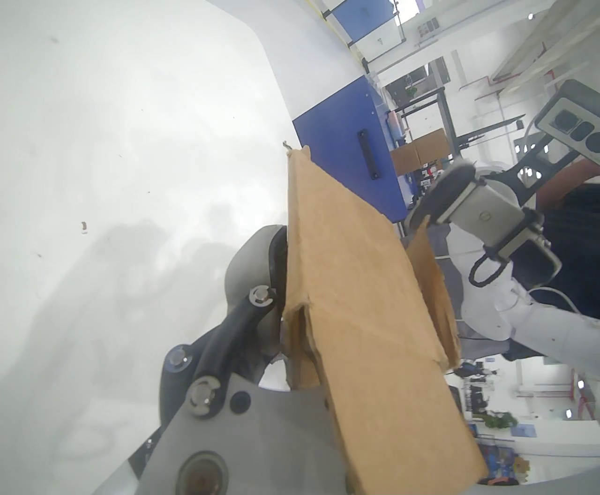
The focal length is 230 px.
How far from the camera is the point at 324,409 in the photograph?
0.058 metres

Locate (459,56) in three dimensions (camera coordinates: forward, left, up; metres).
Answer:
(4.764, -3.894, 4.427)

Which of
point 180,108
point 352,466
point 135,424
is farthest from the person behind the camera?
point 180,108

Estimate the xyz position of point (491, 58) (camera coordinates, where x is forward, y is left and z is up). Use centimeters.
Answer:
(452.8, -453.8, 427.2)

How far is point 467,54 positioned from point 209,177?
7413mm

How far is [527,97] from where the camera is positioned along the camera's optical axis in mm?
4528

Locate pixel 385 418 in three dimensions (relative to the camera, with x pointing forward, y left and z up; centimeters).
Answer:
(5.9, -2.5, -4.7)

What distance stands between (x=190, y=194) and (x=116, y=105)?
130 mm

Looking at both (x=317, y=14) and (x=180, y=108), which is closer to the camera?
(x=180, y=108)

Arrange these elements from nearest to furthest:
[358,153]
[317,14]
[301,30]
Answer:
[358,153] → [301,30] → [317,14]

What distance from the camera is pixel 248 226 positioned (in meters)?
0.384

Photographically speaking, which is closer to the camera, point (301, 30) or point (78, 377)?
point (78, 377)

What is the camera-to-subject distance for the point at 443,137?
629 mm

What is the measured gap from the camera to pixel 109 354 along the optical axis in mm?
200

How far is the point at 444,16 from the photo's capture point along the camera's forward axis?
13.000 ft

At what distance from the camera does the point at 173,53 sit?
32.9 cm

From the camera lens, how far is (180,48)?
34.0 centimetres

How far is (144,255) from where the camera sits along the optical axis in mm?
244

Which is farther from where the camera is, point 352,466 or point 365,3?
point 365,3

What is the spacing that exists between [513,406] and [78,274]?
6446mm

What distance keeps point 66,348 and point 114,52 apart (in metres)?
0.341

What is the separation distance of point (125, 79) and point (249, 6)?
2.561 m

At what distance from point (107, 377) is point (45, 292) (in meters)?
0.092
